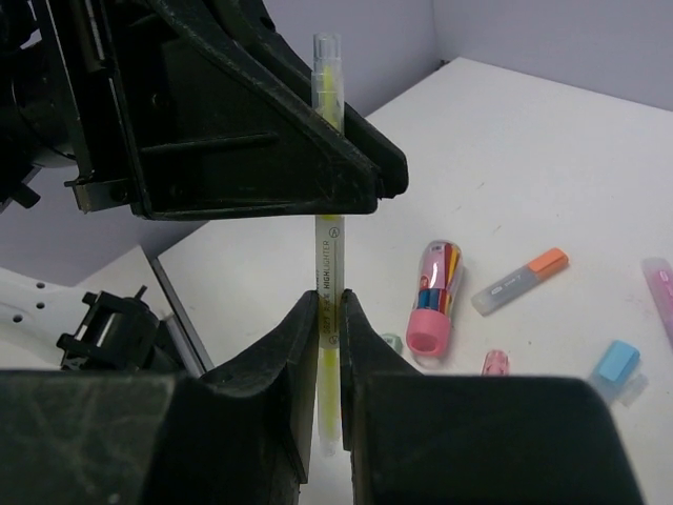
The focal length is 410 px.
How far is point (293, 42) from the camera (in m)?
0.683
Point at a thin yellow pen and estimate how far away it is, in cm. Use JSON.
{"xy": [327, 247], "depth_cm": 13.5}
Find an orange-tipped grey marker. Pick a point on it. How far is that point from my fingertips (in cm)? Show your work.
Where the fingertips would meet: pixel (329, 302), depth ≈ 14.9 cm
Orange-tipped grey marker: pixel (518, 281), depth ≈ 45.0 cm
Forward = object depth - fingertip depth = 45.0 - 14.9 = 30.1 cm
Right of the fingertips ≈ 19.6 cm
Down from the fingertips ≈ 1.6 cm
Total distance = √(forward² + right² + down²) = √(30.1² + 19.6² + 1.6²) = 36.0 cm
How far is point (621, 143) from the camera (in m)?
0.557
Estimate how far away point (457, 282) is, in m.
0.456
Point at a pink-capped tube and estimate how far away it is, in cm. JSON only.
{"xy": [433, 295], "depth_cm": 43.8}
